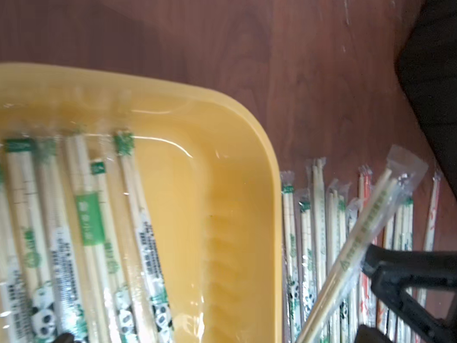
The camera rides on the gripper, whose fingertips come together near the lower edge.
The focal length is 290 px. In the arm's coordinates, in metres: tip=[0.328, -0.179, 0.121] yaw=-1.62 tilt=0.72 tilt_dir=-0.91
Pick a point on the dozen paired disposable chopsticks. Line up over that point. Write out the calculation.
Dozen paired disposable chopsticks: pixel (91, 230)
Where the gripper would land: (131, 253)
Error right in the picture ≈ -0.024 m
Error up in the picture ≈ 0.017 m
Picture right, in the arm's axes = (cos(yaw), sin(yaw)) = (cos(-1.62), sin(-1.62)) = (-0.049, -0.999)
Picture up, in the arm's axes = (-sin(yaw), cos(yaw)) = (0.999, -0.049)
Move = error right · picture right + error up · picture up = -0.024 · (-0.049, -0.999) + 0.017 · (0.999, -0.049) = (0.018, 0.023) m
Target = tip + move = (0.328, -0.179) + (0.018, 0.023) = (0.346, -0.156) m
Length of the move = √(0.018² + 0.023²) = 0.029 m
Lined up already (within 0.02 m)? 0.029 ≥ 0.02, so no
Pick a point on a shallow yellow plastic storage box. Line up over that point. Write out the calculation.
Shallow yellow plastic storage box: pixel (230, 244)
Where the gripper would land: (131, 253)
Error right in the picture ≈ 0.057 m
Error up in the picture ≈ 0.002 m
Picture right, in the arm's axes = (cos(yaw), sin(yaw)) = (cos(-1.62), sin(-1.62)) = (-0.049, -0.999)
Picture up, in the arm's axes = (-sin(yaw), cos(yaw)) = (0.999, -0.049)
Move = error right · picture right + error up · picture up = 0.057 · (-0.049, -0.999) + 0.002 · (0.999, -0.049) = (-0.001, -0.057) m
Target = tip + move = (0.328, -0.179) + (-0.001, -0.057) = (0.327, -0.236) m
Length of the move = √((-0.001)² + (-0.057)²) = 0.057 m
Lined up already (within 0.02 m)? 0.057 ≥ 0.02, so no
